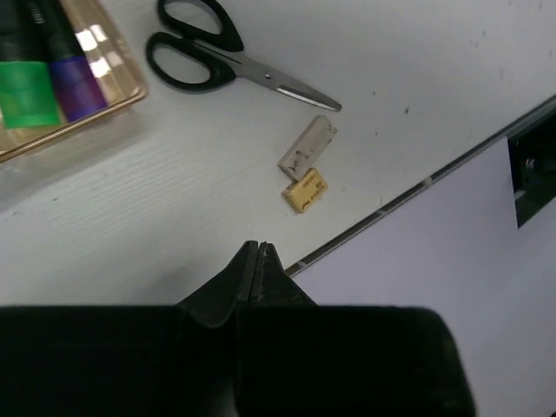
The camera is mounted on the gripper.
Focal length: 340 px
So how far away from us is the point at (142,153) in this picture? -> 9.0 inches
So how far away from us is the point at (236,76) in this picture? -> 9.7 inches
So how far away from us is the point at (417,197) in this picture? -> 13.5 inches
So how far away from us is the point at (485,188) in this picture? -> 15.2 inches
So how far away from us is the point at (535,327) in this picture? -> 19.5 inches
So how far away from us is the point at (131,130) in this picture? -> 8.8 inches
